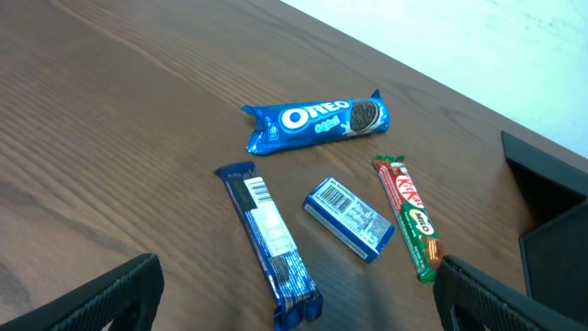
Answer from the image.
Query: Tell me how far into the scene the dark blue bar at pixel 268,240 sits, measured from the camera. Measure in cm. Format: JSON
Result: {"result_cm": 22}
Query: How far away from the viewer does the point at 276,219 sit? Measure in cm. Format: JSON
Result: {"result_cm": 24}
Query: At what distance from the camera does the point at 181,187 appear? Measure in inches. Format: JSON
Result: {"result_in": 10}
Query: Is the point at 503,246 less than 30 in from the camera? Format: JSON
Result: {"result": true}
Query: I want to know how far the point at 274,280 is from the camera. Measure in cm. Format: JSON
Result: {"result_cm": 21}
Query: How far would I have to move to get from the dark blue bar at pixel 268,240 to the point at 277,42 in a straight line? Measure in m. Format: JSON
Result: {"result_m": 0.36}
